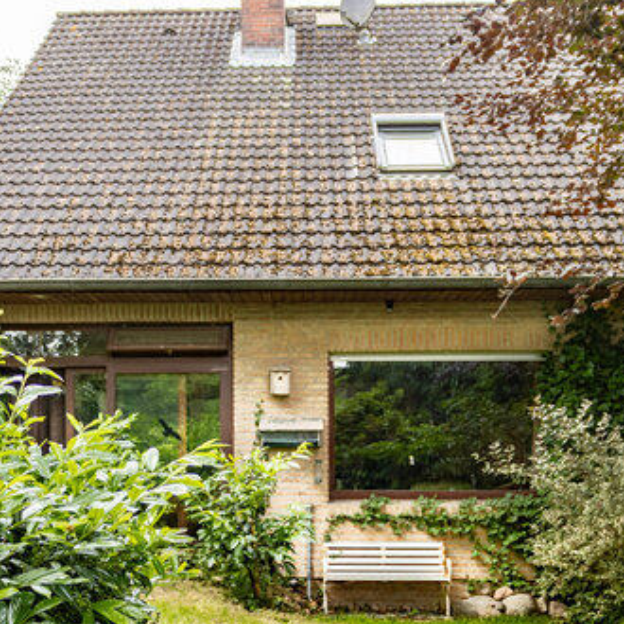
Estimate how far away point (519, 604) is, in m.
7.77
